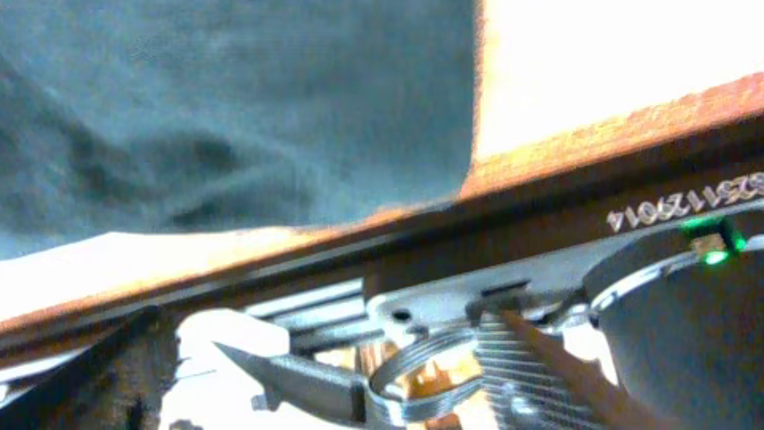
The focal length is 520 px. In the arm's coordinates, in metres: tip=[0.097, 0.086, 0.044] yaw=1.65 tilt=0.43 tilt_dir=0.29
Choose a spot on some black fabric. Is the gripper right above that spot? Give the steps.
Black fabric: pixel (148, 40)
Where the gripper would land: (309, 121)
Error right in the image ≈ -0.034 m
Error up in the image ≈ 0.023 m
Image right, in the arm's axes = (cos(yaw), sin(yaw)) = (cos(1.65), sin(1.65)) = (-0.079, 0.997)
Image up, in the arm's axes = (-sin(yaw), cos(yaw)) = (-0.997, -0.079)
Move = error right · image right + error up · image up = -0.034 · (-0.079, 0.997) + 0.023 · (-0.997, -0.079) = (-0.020, -0.036) m
Goal = tip + move = (0.097, 0.086) + (-0.020, -0.036) = (0.077, 0.050) m
Distance to move = √((-0.020)² + (-0.036)²) = 0.041 m
Lined up (within 0.02 m)? 0.041 ≥ 0.02, so no
